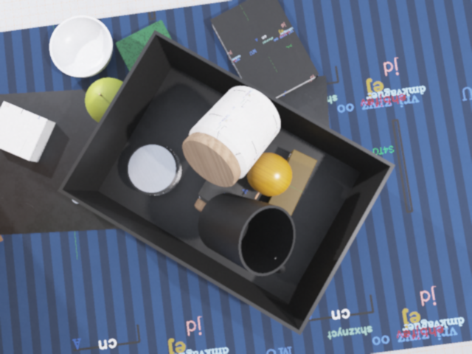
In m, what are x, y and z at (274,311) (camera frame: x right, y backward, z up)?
(0.054, -0.474, -0.186)

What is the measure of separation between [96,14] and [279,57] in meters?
1.197

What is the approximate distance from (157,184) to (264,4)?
35.1cm

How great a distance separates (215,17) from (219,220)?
362 mm

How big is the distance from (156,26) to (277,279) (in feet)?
1.549

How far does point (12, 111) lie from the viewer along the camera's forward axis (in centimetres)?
57.1

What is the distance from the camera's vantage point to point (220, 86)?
553 millimetres

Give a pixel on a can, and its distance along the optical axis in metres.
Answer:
(153, 169), 0.551 metres

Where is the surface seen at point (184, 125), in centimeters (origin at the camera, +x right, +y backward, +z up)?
(-8.9, -58.9, 8.9)

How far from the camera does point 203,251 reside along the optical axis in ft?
1.891

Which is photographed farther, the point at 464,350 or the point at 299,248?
the point at 464,350

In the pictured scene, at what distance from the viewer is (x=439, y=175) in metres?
0.581

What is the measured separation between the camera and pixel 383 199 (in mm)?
580

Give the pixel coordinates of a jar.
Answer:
(231, 136)

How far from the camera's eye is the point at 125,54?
1.891ft

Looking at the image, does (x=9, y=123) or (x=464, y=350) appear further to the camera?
(x=464, y=350)

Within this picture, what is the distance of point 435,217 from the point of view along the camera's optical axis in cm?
57.7

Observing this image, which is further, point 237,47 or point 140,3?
point 140,3

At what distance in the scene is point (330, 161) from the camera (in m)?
0.581
